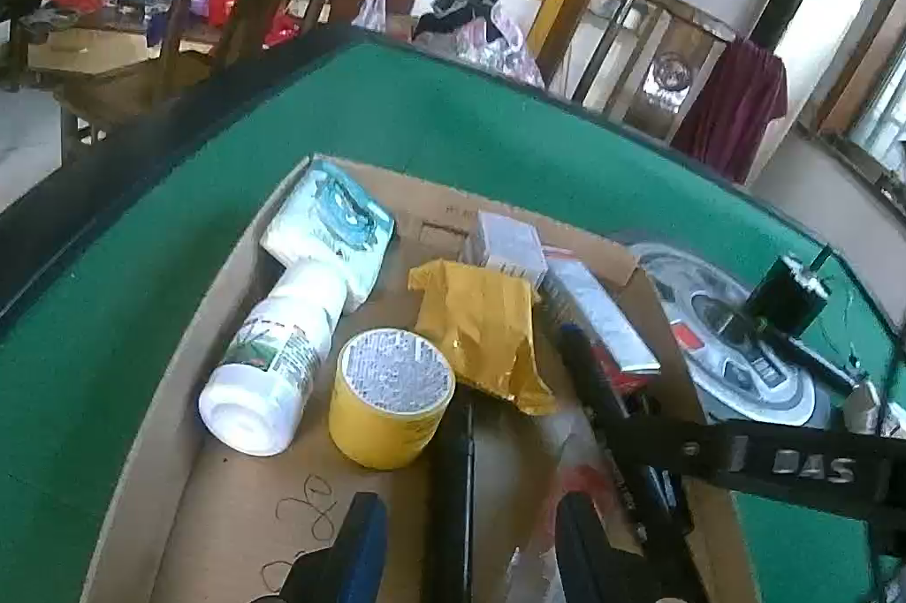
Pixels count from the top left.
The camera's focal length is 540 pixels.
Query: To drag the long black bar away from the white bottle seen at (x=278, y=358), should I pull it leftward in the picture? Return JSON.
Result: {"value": "no"}
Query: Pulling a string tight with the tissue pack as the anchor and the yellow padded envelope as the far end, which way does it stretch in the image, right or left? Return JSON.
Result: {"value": "right"}
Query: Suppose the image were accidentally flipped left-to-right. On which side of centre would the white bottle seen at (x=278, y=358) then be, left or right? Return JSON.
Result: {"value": "right"}
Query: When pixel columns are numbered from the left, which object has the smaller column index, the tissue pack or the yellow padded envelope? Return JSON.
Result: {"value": "the tissue pack"}
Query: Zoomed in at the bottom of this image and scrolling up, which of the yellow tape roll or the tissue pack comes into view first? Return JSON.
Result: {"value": "the yellow tape roll"}
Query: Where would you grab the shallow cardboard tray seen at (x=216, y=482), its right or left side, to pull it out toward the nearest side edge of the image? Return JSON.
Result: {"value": "left"}
